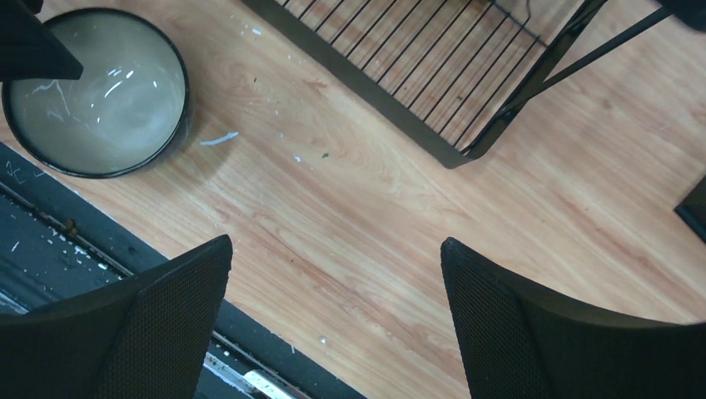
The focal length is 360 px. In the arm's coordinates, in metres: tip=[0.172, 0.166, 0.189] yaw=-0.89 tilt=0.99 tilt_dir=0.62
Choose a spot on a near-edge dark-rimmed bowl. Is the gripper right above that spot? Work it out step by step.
Near-edge dark-rimmed bowl: at (175, 132)
Spot straight below the gripper: (326, 242)
Offset right in the picture ≈ -0.111 m
Offset up in the picture ≈ 0.078 m
Picture right, in the arm's axes = (cos(yaw), sin(yaw)) = (cos(-0.89), sin(-0.89)) = (0.629, -0.777)
Picture up, in the arm's axes = (-sin(yaw), cos(yaw)) = (0.777, 0.629)
Move = offset right × picture right + offset up × picture up = -0.111 × (0.629, -0.777) + 0.078 × (0.777, 0.629) = (-0.009, 0.135) m
Target = tip + move = (0.172, 0.166) + (-0.009, 0.135) = (0.163, 0.301) m
Distance to move = √((-0.009)² + 0.135²) = 0.135 m
Lined up (within 0.02 m)? 0.135 ≥ 0.02, so no
